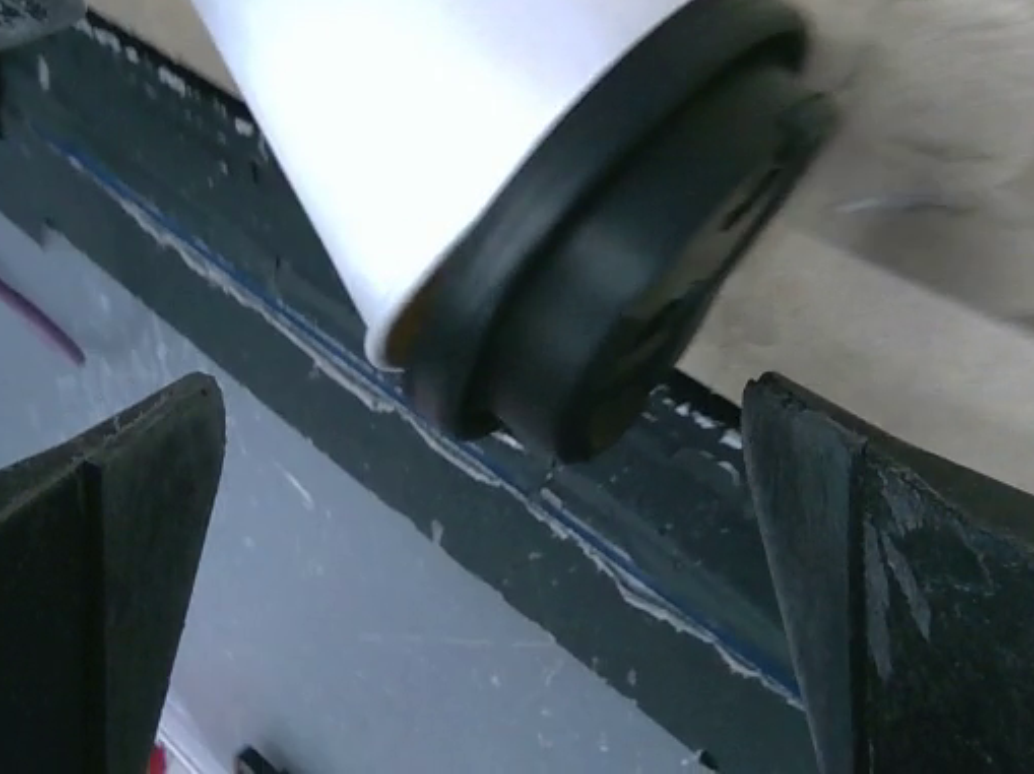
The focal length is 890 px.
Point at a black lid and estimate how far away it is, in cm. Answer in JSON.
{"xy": [555, 317], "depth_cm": 11.6}
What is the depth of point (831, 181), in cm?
16.9
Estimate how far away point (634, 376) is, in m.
0.129
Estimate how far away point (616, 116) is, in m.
0.111
